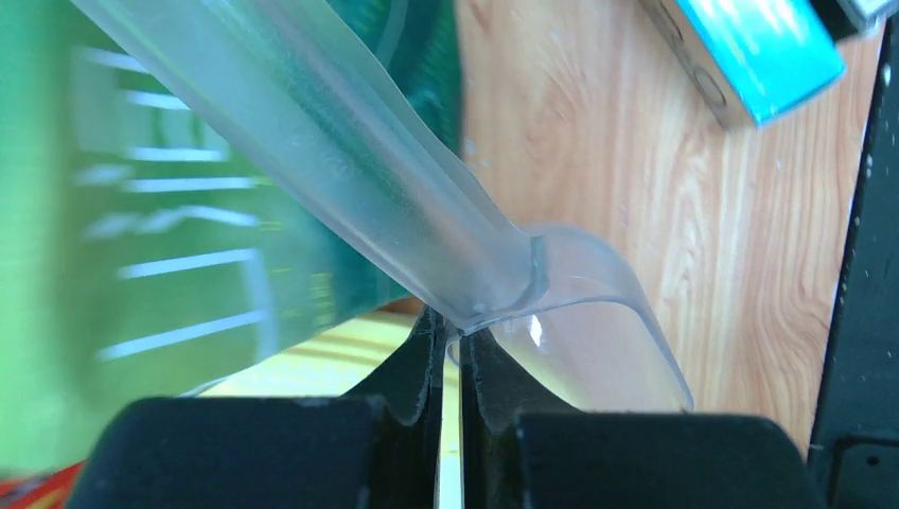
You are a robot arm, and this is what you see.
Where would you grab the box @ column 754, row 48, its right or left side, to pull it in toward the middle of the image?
left
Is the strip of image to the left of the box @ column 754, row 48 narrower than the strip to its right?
no
